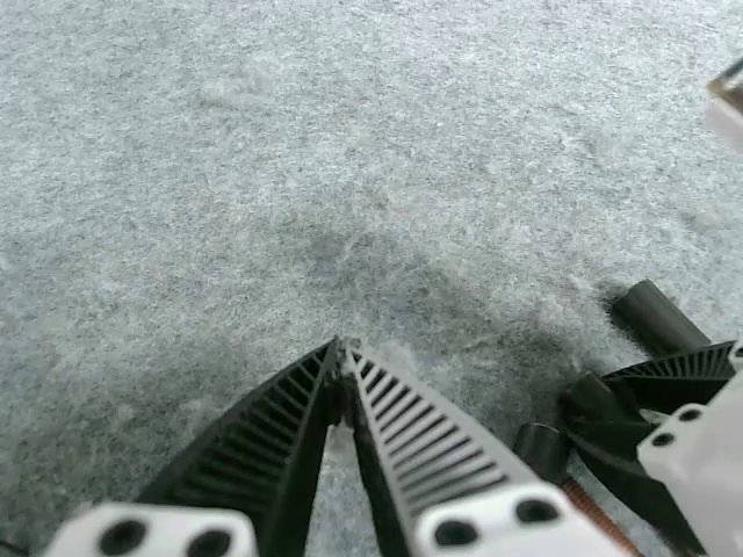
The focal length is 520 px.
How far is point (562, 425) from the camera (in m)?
0.18
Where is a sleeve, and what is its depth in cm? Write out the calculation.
Pixel: (656, 316)
Endpoints: (641, 343), (676, 307)
Size in pixels = sqrt((676 - 641)^2 + (343 - 307)^2) = 50 px
Physical size ≈ 1.9 cm
Distance = focal length * physical size / size in pixels = 520 * 1.9 / 50 = 19.8 cm
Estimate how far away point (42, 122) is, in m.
0.25
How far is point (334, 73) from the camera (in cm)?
29.3
